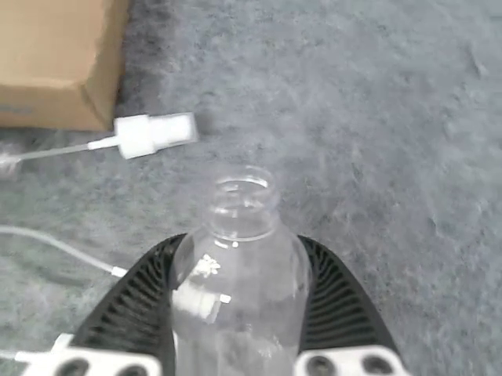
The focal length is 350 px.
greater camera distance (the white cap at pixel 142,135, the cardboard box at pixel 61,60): The white cap.
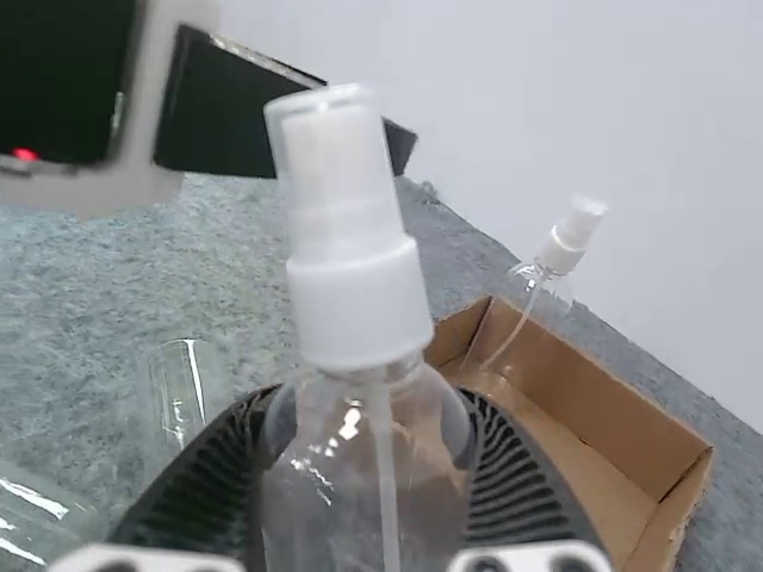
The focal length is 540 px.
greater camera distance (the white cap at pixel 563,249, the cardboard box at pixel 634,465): The cardboard box.
